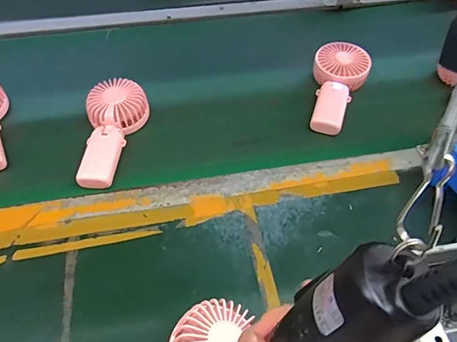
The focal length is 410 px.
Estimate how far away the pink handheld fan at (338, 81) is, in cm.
65.0
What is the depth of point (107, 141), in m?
0.557
